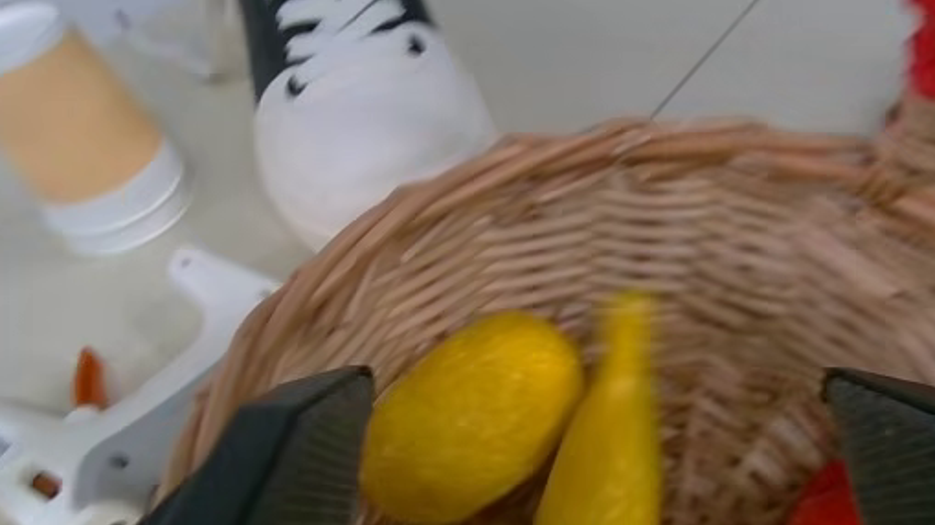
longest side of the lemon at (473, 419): 7.1 cm
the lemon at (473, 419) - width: 4.5 cm
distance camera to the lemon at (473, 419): 19.9 cm
